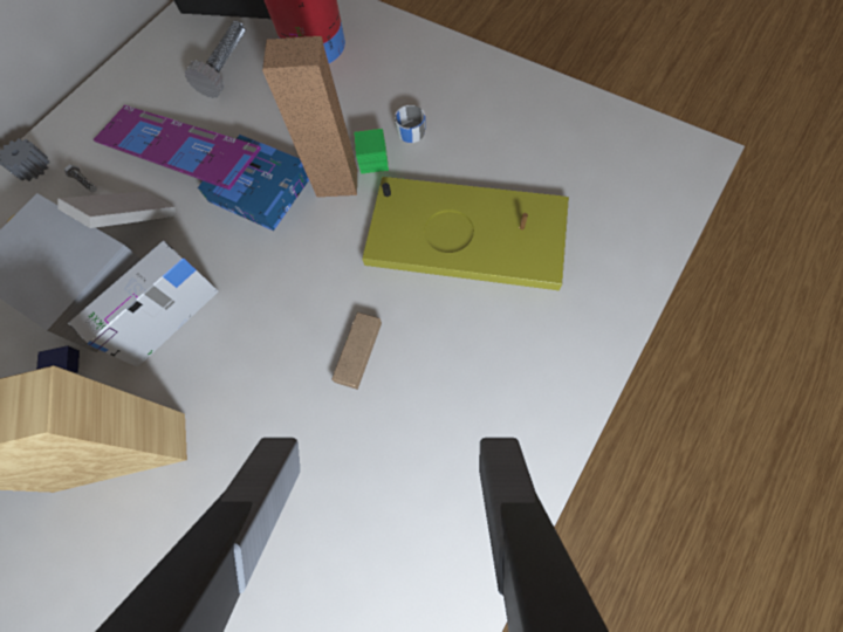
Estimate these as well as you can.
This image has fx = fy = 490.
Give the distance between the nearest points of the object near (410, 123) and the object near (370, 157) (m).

0.017

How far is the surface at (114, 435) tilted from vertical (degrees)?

0

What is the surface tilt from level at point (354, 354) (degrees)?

0

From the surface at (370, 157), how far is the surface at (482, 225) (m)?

0.131

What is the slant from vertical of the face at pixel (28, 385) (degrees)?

90

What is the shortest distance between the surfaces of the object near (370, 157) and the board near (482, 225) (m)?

0.017

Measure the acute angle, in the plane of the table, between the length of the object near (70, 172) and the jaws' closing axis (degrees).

39

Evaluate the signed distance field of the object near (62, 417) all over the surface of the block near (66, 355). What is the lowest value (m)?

0.061

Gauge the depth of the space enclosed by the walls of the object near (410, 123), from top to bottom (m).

0.019

